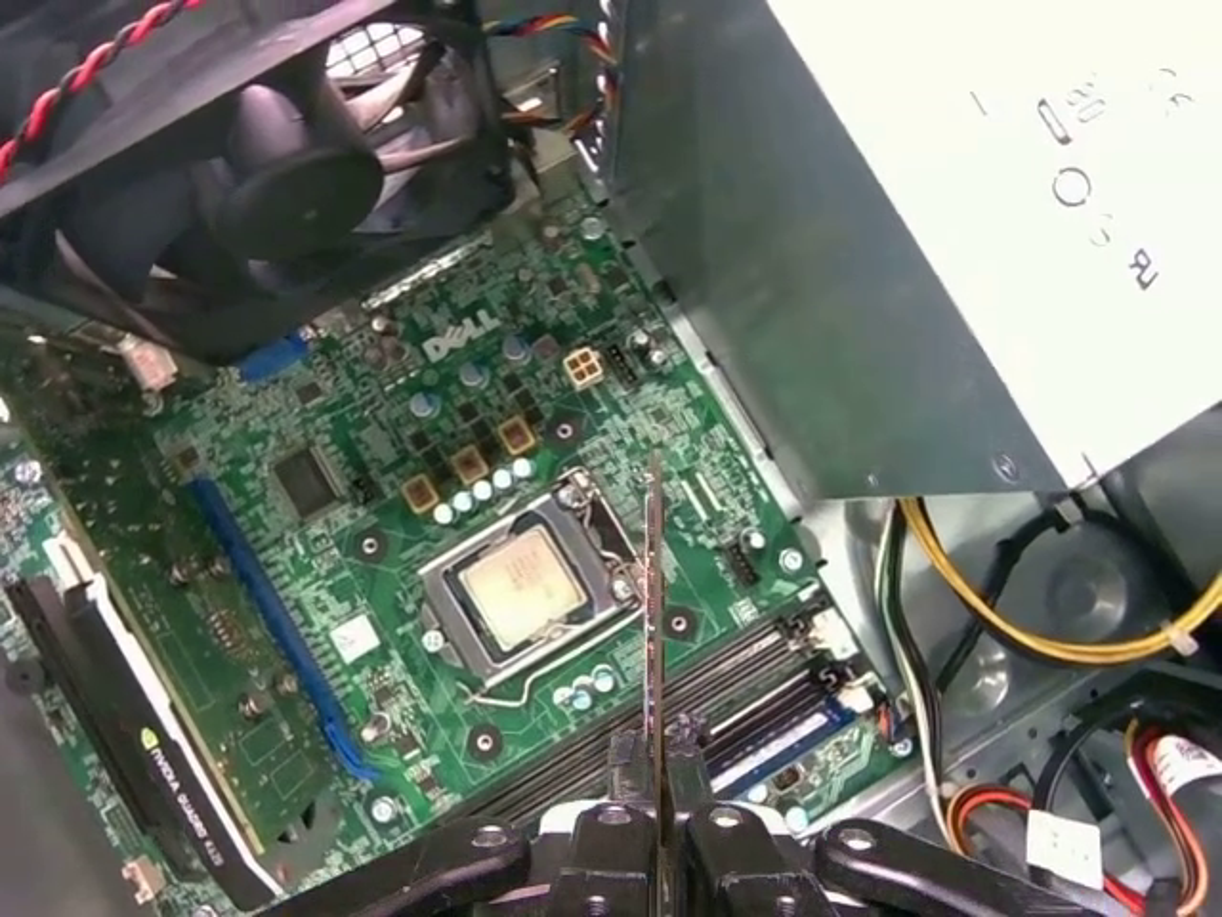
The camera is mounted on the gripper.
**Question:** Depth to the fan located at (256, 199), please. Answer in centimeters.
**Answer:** approx. 14.6 centimeters

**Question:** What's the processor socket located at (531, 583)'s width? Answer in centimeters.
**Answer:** approx. 4.6 centimeters

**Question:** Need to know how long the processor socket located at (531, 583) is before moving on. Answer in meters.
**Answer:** approx. 0.067 meters

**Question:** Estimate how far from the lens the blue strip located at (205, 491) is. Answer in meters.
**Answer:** approx. 0.242 meters

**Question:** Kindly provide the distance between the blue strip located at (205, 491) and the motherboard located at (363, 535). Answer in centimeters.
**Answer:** approx. 5.1 centimeters

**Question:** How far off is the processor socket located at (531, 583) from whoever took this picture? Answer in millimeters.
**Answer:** approx. 247 millimeters

